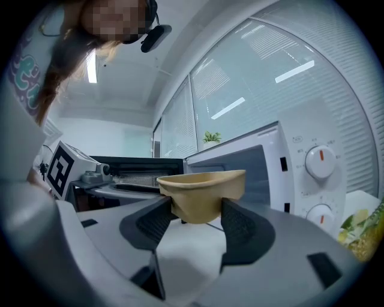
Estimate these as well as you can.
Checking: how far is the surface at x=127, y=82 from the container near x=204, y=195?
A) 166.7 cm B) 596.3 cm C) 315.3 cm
C
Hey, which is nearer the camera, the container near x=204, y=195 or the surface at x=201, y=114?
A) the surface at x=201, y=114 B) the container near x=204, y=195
B
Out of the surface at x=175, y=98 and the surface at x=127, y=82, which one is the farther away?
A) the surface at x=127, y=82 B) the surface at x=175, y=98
A
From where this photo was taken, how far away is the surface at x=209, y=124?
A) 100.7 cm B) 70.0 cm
B
